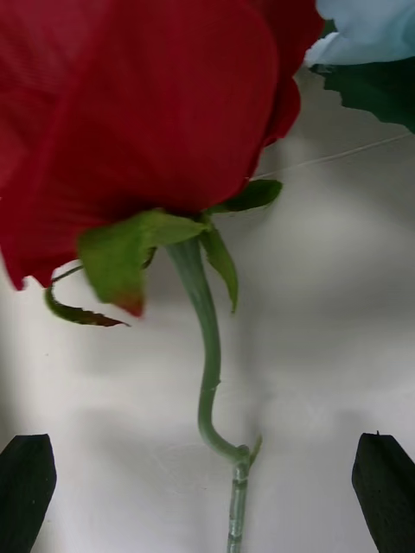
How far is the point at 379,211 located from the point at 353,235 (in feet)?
0.036

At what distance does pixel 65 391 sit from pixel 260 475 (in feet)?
0.284

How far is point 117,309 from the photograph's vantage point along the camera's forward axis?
12.2 centimetres

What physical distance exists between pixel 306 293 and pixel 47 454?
0.097 m

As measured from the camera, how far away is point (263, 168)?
0.354ft

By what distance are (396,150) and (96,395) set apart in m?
0.137

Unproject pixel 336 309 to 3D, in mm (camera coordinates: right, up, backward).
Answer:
(46, -12, -119)

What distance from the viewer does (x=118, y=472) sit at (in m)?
0.142

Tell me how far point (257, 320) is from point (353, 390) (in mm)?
47

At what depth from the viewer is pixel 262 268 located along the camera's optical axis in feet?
0.381

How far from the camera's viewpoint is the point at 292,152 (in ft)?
0.349

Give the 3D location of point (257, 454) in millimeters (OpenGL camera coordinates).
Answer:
(21, -72, -136)

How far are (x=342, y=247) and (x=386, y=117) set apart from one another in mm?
41

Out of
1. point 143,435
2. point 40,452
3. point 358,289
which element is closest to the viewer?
point 40,452

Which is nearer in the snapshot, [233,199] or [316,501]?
[233,199]

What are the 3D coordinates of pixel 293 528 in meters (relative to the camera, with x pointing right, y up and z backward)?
(0.038, -0.110, -0.146)

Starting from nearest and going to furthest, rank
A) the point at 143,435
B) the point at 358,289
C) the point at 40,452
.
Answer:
the point at 40,452 < the point at 358,289 < the point at 143,435

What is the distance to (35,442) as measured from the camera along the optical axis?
9.4 cm

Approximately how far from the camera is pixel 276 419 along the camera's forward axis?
0.432 ft

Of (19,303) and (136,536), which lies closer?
(19,303)

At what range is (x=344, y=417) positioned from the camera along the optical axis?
5.12 inches

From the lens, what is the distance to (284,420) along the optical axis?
13.1 centimetres

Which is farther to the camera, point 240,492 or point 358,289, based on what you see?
point 240,492
